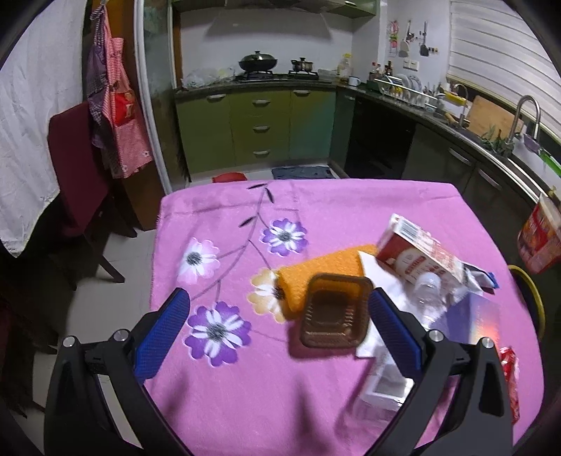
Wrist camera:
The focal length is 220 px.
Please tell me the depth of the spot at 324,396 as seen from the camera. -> 15.3 cm
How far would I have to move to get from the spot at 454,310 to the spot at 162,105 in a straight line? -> 153.2 cm
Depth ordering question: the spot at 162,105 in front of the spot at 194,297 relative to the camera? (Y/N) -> N
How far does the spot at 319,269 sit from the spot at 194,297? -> 14.8 cm
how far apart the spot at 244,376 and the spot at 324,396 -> 7.8 cm
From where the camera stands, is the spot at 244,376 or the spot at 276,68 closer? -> the spot at 244,376
